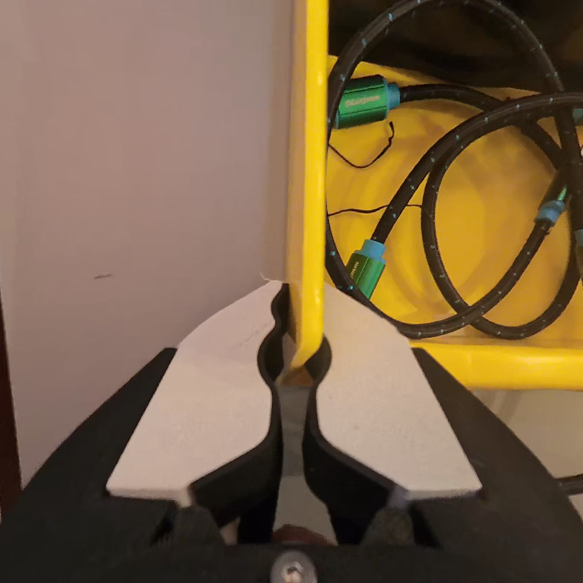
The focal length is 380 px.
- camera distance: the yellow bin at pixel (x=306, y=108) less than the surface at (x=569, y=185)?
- yes
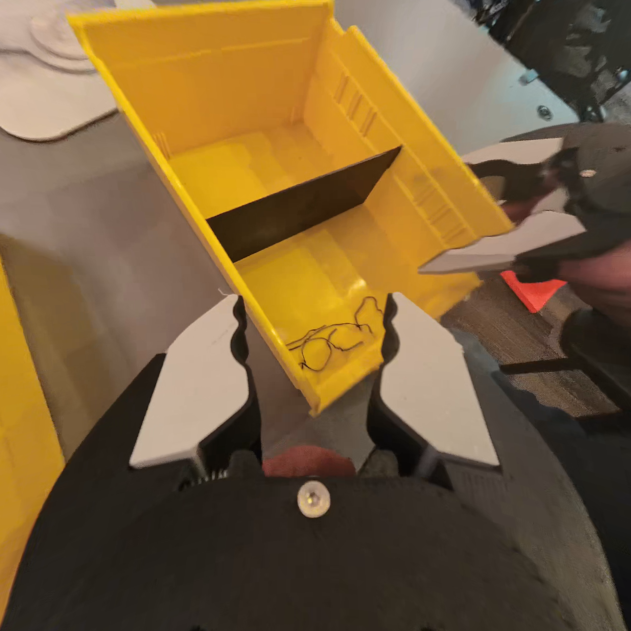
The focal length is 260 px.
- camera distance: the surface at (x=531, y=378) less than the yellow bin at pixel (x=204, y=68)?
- no
